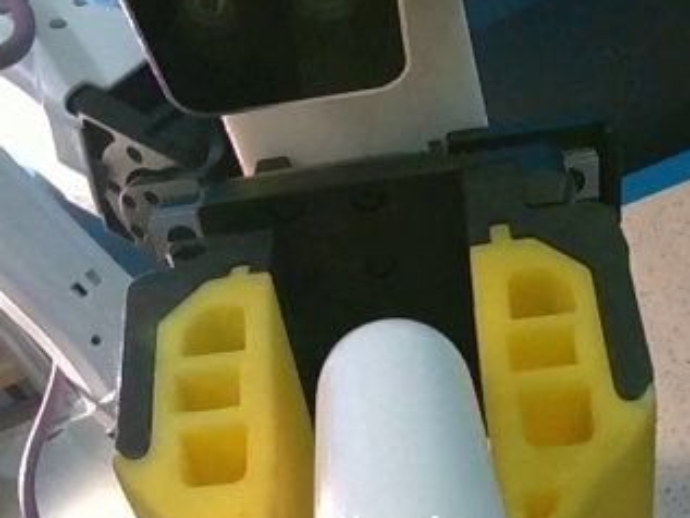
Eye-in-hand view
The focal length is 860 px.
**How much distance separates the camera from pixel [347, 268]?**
17.3 centimetres

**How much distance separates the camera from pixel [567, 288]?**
13.9 centimetres

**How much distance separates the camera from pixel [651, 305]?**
58.0 centimetres

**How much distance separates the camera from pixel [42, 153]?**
32.9 centimetres

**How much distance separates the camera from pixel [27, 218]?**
42.0 centimetres

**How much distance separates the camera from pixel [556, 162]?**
16.6 centimetres

